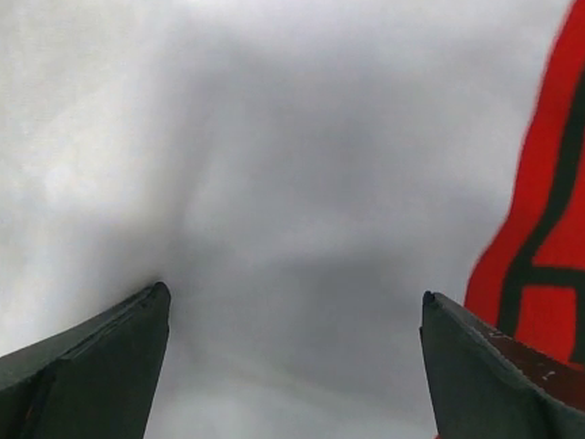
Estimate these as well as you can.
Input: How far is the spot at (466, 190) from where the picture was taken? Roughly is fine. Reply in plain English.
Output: 15 cm from the camera.
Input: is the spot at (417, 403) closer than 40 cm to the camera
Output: Yes
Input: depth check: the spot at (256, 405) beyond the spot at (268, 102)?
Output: Yes
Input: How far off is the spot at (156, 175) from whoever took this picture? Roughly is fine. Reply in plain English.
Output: The camera is 14 cm from the spot at (156, 175).
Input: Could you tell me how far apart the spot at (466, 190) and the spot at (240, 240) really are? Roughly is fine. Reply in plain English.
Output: Best guess: 7 cm.
